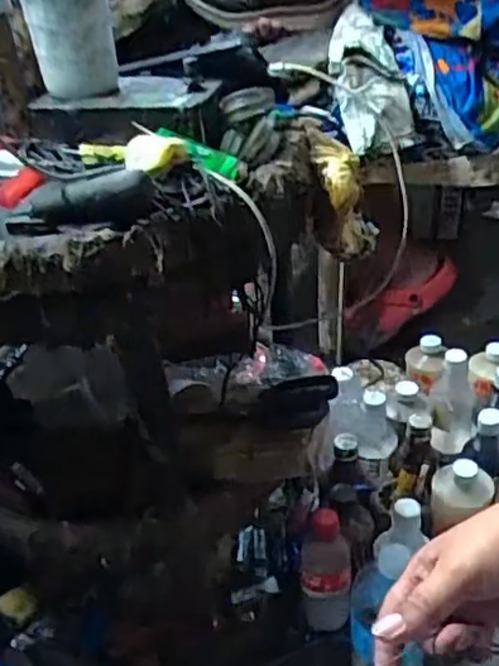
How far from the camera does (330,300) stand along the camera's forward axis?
4.085 feet

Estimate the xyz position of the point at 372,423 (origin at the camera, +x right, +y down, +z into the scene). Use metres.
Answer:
(0.160, 0.119, 0.929)

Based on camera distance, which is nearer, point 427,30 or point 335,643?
point 335,643

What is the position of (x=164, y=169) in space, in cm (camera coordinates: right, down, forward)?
(-6.0, -11.6, 54.4)

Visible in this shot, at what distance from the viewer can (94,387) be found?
28.38 inches

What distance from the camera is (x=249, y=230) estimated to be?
0.546m

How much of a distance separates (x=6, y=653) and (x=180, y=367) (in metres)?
0.406

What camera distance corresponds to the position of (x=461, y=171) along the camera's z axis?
3.345 feet

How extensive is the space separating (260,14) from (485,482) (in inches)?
30.93

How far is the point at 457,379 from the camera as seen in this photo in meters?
0.995

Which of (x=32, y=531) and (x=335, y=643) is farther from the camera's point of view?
(x=335, y=643)

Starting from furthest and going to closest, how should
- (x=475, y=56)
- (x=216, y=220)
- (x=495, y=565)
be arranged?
(x=475, y=56), (x=216, y=220), (x=495, y=565)

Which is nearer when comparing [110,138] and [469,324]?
[110,138]

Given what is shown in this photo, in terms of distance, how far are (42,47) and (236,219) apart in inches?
9.30

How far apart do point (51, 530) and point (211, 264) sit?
0.286 meters

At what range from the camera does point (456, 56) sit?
0.962 m

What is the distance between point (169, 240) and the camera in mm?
501

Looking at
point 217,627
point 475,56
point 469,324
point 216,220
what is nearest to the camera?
point 216,220

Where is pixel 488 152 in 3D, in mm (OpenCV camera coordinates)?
(324, -242, 998)

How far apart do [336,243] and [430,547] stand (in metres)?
0.311

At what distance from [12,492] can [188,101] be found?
37.4 cm

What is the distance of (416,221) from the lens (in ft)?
5.181

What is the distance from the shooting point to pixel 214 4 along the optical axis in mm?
1204
